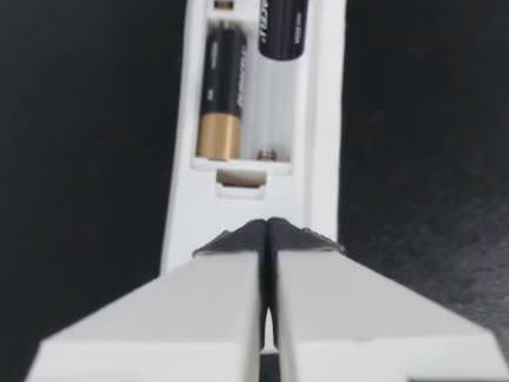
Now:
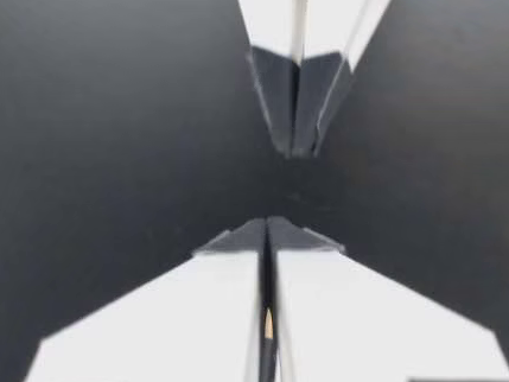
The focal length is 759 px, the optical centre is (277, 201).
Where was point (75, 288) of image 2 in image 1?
[28, 6]
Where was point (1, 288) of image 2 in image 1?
out of view
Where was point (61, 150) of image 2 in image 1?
out of view
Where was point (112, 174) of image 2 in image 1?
out of view
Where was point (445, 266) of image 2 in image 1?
out of view
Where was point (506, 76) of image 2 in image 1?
out of view
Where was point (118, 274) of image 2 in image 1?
out of view
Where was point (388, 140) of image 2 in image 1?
out of view
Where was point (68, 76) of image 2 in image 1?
out of view
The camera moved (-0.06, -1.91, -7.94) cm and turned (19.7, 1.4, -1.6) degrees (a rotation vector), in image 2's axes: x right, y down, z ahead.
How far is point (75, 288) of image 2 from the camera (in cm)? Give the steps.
Match in image 1: (28, 6)
Lens distortion: small
Without the rotation = (28, 6) rotated by (-19.7, -1.4, 1.6) degrees = (17, 264)
Shift in x = 17 - 75 = -58 px
Pixels from centre = 17 - 277 = -260 px
Depth = (focal length * move right - pixels from centre * move ahead) / shift = (759 * (-0.06) - (-260) * (-7.94)) / (-58) = (-45.54 - 2064.4) / (-58) = -2109.94 / (-58) = 36.4 cm
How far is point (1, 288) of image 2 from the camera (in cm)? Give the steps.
Match in image 1: out of view, so can't triangulate
Depth by eye: about 36.0 cm
